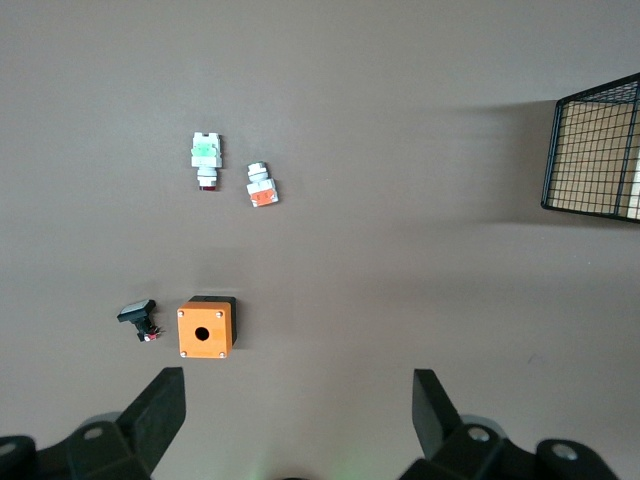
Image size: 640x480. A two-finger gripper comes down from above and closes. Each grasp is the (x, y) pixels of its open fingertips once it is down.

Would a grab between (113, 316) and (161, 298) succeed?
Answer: Yes

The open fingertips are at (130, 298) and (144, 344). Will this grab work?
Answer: Yes

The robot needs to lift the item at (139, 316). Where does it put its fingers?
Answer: [[130, 333], [161, 300]]

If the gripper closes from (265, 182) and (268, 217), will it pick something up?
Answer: No

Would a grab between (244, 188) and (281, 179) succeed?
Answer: Yes

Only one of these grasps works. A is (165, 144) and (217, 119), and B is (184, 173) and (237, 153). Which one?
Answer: B

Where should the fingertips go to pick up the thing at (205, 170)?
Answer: [[190, 162], [228, 162]]

